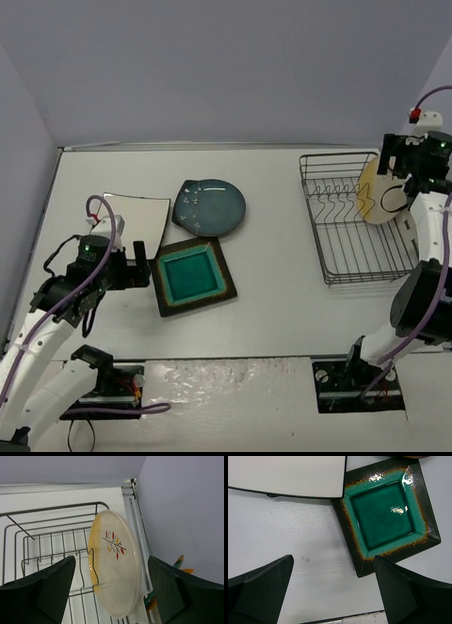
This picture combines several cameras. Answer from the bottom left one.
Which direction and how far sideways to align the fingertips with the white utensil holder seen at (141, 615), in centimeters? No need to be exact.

5 cm right

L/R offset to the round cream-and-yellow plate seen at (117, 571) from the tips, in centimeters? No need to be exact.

1 cm right

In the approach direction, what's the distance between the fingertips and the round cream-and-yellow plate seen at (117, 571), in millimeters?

Approx. 34 mm

